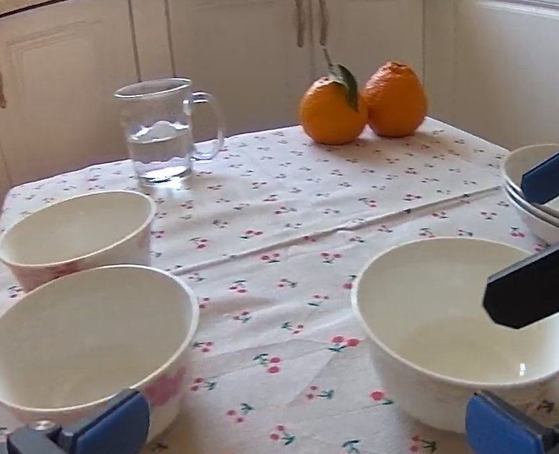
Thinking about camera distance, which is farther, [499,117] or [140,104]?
[499,117]

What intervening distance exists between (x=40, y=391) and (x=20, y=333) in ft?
0.10

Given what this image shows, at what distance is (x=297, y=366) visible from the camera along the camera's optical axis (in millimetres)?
256

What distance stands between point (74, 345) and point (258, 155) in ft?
1.15

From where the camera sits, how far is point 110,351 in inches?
9.99

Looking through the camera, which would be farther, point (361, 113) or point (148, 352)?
point (361, 113)

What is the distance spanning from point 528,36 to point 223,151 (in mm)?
882

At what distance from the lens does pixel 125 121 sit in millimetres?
476

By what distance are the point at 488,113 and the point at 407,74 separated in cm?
80.5

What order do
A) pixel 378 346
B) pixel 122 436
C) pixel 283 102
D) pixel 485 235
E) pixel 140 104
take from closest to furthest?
pixel 122 436 → pixel 378 346 → pixel 485 235 → pixel 140 104 → pixel 283 102

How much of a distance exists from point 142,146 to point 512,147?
40.60 inches

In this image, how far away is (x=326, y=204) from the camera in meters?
0.43

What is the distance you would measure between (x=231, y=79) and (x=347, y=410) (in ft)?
3.73

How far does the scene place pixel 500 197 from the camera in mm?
431

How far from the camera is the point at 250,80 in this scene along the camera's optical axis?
1.28 metres

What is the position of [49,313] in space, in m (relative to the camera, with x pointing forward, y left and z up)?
(0.243, 0.121, -0.043)

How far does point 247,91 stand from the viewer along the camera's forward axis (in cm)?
128.3

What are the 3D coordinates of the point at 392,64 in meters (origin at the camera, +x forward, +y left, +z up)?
(0.574, -0.133, 0.197)

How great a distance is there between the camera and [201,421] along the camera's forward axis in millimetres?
225

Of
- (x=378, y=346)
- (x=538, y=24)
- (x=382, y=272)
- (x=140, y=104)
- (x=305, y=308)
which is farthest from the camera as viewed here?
(x=538, y=24)

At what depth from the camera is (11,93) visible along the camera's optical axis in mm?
1040

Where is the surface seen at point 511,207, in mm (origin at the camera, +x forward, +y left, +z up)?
(411, -202, 20)
